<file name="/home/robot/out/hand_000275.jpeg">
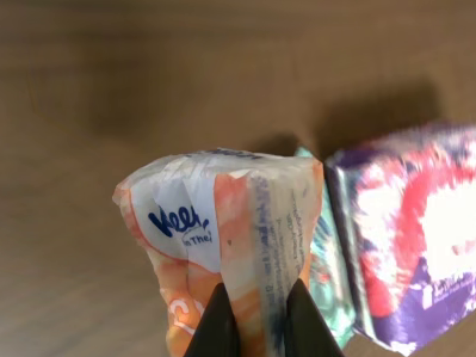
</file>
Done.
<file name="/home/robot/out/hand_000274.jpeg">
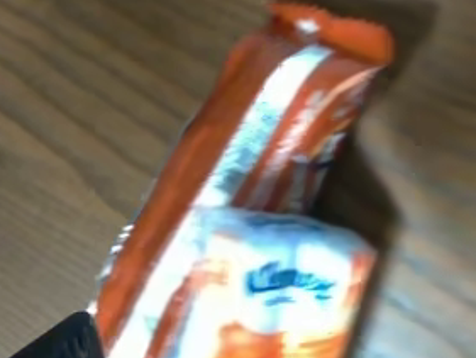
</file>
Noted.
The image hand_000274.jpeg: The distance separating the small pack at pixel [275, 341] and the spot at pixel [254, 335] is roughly 0.6 centimeters.
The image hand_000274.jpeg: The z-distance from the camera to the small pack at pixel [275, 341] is 14.6 centimeters.
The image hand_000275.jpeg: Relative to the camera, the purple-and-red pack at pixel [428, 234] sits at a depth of 22.2 centimeters.
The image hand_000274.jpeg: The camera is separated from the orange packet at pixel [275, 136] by 16.3 centimeters.
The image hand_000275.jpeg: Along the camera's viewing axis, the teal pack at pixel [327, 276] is 20.8 centimeters out.
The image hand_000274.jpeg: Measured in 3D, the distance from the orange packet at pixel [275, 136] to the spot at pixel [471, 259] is 7.2 centimeters.
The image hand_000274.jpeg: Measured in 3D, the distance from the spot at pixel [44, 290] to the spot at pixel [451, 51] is 17.8 centimeters.
